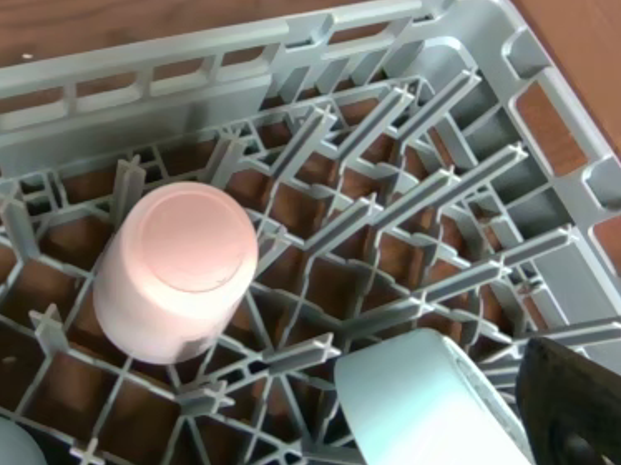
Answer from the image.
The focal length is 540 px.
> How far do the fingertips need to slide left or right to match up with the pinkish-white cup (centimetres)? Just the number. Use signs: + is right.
-2.7
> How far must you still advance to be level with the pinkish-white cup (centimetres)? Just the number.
10.9
